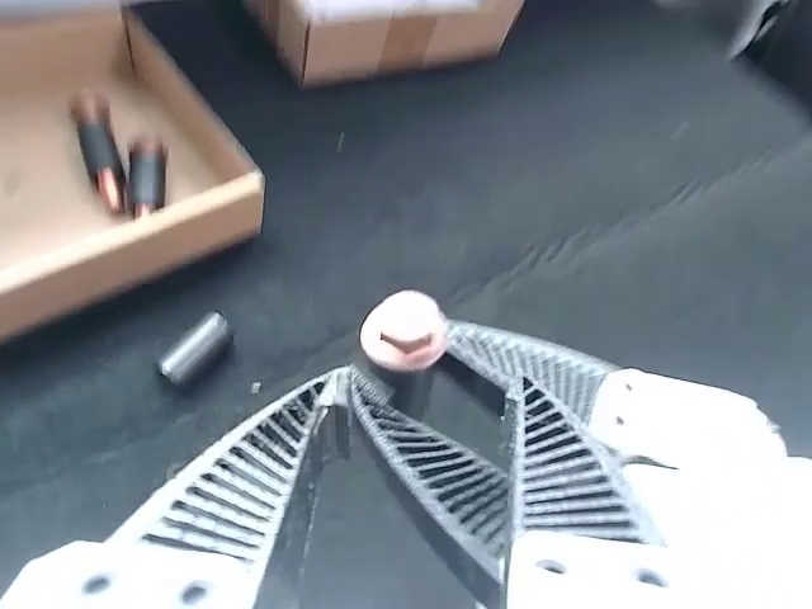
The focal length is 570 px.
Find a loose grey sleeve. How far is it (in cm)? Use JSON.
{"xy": [194, 349], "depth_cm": 26.4}
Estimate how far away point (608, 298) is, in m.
0.382
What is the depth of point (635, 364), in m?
0.360
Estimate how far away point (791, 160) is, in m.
0.543
